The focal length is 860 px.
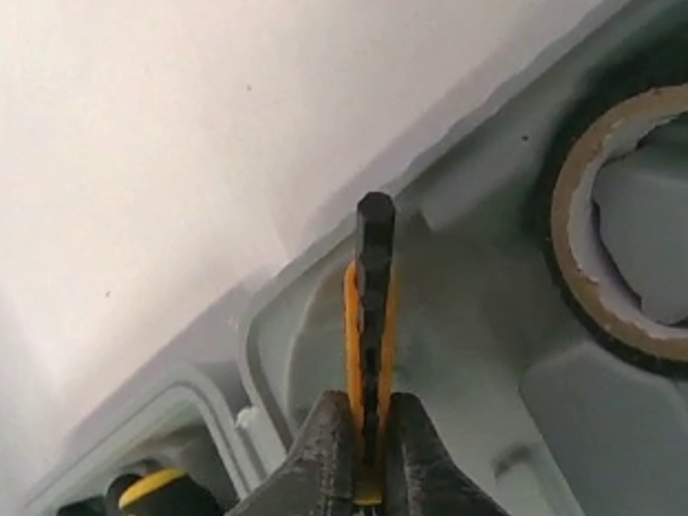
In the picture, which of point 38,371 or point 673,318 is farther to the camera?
point 38,371

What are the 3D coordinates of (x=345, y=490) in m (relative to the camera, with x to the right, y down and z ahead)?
(0.000, 0.031, 0.113)

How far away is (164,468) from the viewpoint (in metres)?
0.218

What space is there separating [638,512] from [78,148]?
188 mm

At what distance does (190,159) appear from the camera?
0.219 metres

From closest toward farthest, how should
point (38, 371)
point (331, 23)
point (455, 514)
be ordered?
point (455, 514), point (331, 23), point (38, 371)

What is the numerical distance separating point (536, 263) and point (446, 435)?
38 millimetres

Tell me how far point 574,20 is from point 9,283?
0.720 feet

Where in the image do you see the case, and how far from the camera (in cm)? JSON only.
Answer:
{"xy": [642, 464], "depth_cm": 12.9}

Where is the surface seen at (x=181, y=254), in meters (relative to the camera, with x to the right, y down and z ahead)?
(-0.042, -0.001, 0.226)

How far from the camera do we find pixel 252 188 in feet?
0.670

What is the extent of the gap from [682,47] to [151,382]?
17.4 centimetres

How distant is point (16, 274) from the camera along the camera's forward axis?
291 millimetres

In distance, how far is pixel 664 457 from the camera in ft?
0.419

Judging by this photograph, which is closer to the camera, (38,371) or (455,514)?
(455,514)

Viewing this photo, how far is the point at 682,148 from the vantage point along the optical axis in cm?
12.7

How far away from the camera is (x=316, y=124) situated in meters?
0.187

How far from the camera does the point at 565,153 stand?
5.17 inches
